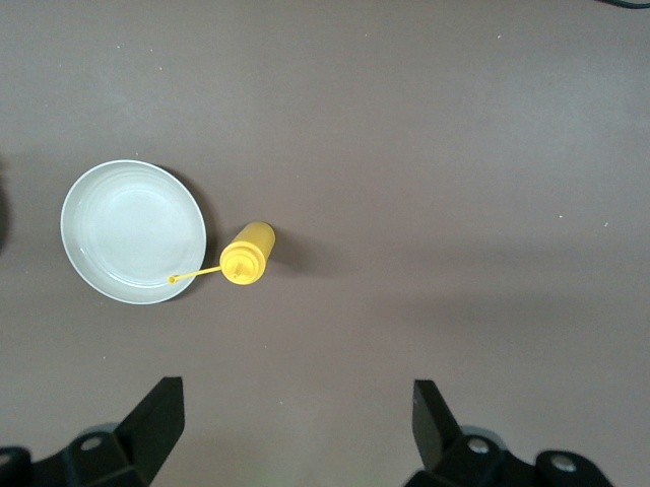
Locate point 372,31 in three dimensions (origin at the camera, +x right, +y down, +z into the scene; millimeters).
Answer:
(56, -268, 490)

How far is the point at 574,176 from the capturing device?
52.2 cm

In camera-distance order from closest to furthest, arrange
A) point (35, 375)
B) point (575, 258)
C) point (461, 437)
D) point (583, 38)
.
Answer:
point (461, 437) → point (583, 38) → point (575, 258) → point (35, 375)

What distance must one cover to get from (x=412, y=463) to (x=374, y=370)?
0.18 metres

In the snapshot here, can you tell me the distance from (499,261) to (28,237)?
66.9 centimetres

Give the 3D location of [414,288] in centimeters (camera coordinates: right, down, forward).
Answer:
(12.4, 6.2, 55.8)

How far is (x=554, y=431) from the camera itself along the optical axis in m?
0.60

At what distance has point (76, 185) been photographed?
513mm

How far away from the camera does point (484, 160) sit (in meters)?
0.52

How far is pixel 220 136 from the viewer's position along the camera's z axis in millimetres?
521

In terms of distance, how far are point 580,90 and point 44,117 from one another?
0.70 meters

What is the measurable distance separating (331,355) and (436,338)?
6.13 inches

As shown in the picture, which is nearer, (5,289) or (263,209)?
(263,209)

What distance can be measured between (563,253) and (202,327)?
0.53m

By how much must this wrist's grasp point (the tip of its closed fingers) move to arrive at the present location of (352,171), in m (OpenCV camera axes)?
(0.045, -0.158, 0.363)

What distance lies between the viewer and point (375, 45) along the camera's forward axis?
1.619ft

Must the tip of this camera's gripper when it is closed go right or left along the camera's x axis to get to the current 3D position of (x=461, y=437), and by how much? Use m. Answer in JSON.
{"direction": "right", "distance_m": 0.050}

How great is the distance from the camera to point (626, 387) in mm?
586

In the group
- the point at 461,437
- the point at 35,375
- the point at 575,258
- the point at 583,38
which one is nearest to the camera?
the point at 461,437

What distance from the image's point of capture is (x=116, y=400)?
610 millimetres

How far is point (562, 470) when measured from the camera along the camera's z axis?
0.09 m

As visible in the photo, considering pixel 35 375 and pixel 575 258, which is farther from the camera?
pixel 35 375

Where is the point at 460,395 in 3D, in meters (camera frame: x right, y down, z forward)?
(0.202, 0.228, 0.594)

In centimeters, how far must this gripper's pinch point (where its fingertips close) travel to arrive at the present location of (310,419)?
49.4

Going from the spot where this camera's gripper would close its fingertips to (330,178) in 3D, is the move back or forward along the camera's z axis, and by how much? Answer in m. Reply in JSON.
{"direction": "forward", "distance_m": 0.365}

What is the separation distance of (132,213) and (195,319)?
17.4 centimetres

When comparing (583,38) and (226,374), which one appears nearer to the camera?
(583,38)
